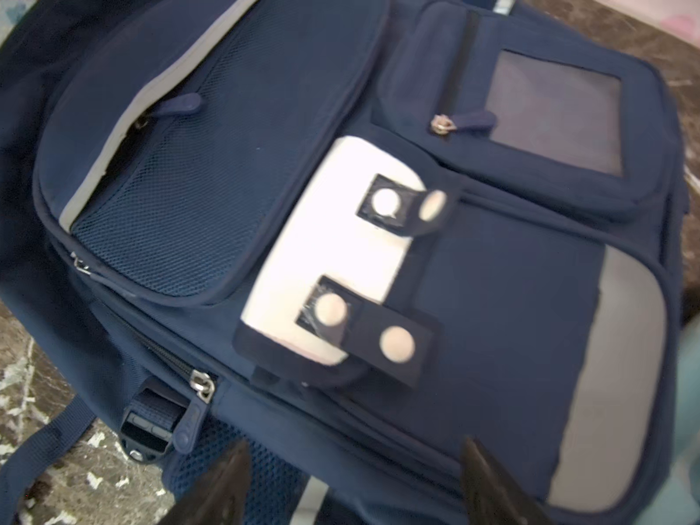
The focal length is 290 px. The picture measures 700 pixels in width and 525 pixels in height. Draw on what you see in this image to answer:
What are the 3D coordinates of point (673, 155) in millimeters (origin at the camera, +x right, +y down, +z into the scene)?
(189, -58, 170)

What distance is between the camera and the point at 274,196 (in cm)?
15.6

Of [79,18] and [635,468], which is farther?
[79,18]

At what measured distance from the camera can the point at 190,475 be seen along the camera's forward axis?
0.150 m

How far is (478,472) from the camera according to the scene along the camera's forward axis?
0.079 m

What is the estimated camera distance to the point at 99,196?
0.536 feet

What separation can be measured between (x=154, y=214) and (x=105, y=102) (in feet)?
0.256

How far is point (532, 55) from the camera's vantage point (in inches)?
7.76

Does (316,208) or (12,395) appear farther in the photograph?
(12,395)

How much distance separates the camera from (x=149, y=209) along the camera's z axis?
16.1 cm

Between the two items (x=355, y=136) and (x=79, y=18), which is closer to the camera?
(x=355, y=136)

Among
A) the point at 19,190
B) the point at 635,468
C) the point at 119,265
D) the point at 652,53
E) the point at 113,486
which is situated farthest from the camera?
the point at 652,53

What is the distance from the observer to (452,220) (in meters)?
0.153

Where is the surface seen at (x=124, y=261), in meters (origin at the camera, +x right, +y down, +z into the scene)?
(-0.117, 0.000, 0.153)

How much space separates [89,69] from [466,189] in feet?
0.779

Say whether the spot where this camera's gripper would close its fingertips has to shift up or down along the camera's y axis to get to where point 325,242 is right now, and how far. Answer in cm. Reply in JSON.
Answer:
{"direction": "up", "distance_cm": 6.0}

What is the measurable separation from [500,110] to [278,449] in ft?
0.713

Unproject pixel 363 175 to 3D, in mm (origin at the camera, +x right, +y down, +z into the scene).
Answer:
(7, -43, 156)

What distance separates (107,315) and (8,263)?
0.066m

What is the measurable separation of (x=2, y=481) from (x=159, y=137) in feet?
0.757

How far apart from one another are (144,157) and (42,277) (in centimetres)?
9.8

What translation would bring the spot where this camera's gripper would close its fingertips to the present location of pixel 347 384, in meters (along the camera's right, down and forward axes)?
(-0.001, 0.002, 0.041)

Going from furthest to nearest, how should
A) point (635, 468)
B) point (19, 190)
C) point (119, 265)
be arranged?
point (19, 190)
point (119, 265)
point (635, 468)

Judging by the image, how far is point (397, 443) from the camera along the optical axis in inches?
5.04

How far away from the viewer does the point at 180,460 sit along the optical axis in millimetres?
153

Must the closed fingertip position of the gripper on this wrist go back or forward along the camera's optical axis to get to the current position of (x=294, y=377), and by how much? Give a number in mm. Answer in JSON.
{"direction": "forward", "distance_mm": 35}

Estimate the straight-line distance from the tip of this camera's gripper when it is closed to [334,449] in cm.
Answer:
5.2
